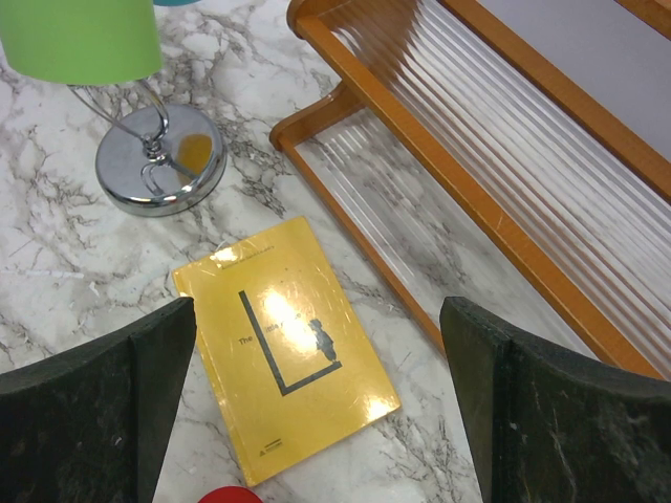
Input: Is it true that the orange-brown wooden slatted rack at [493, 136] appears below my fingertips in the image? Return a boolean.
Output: False
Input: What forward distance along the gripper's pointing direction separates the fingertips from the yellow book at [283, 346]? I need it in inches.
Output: 3.9 in
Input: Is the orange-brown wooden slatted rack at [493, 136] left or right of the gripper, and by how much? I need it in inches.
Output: Right by 7.9 in
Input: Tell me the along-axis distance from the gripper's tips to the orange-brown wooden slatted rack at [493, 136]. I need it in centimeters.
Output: 34.1 cm
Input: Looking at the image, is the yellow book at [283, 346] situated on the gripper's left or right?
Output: Left
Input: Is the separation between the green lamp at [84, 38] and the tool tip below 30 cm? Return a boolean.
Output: True
